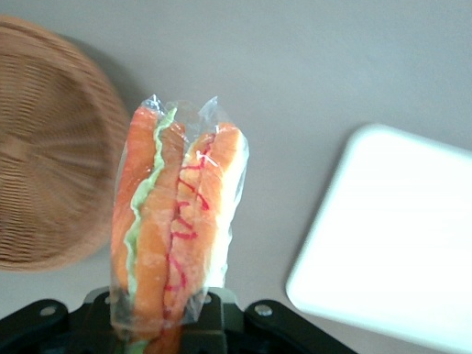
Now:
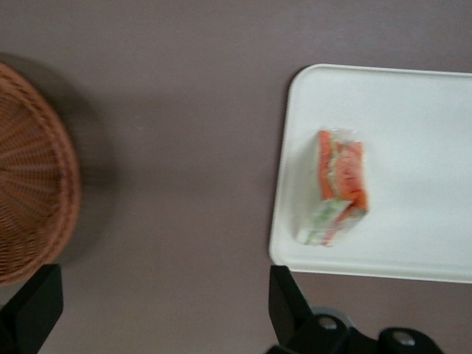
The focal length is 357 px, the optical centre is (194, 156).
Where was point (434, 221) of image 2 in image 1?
[440, 294]
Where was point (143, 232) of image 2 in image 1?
hidden
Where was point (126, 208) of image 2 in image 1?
hidden
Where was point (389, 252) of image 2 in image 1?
[393, 313]
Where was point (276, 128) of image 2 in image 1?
[325, 180]
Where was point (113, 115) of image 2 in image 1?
hidden
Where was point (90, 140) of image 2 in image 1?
hidden
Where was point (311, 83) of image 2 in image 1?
[369, 147]
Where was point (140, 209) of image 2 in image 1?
hidden
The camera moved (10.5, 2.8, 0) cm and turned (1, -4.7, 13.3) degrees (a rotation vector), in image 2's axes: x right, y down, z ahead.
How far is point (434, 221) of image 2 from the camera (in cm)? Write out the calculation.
In image 1: (440, 294)
Lens distortion: small
Corrected for the turn = (440, 294) rotated by (-1, 4.7, -13.3) degrees = (516, 242)
Parallax in x = 516 - 434 = 82 px
Pixels from centre = 516 - 194 = 322 px
Depth = (focal length * move right - pixels from centre * move ahead) / parallax = (357 * 10.5 - 322 * 0) / 82 = (3748.5 - 0) / 82 = 3748.5 / 82 = 45.7 cm
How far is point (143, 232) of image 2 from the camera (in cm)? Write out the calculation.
In image 1: hidden, so can't triangulate
Estimated depth ≈ 47.1 cm
